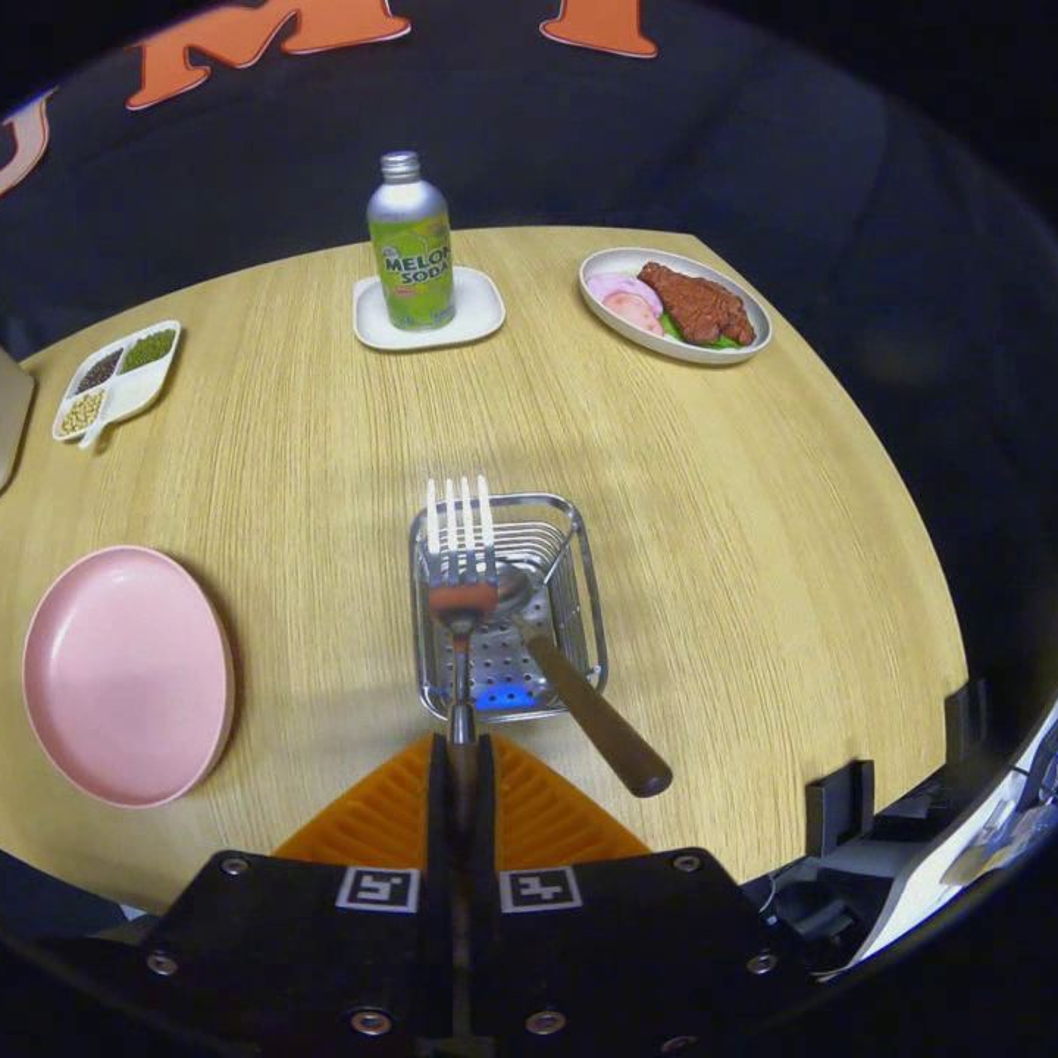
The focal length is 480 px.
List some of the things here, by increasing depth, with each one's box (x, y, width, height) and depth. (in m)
1. metal wire basket: [410, 494, 198, 227], 0.268 m
2. green soda bottle: [367, 151, 89, 180], 0.272 m
3. pink plate: [22, 545, 210, 263], 0.273 m
4. white divided dish: [51, 320, 131, 122], 0.382 m
5. white divided dish: [351, 266, 154, 85], 0.404 m

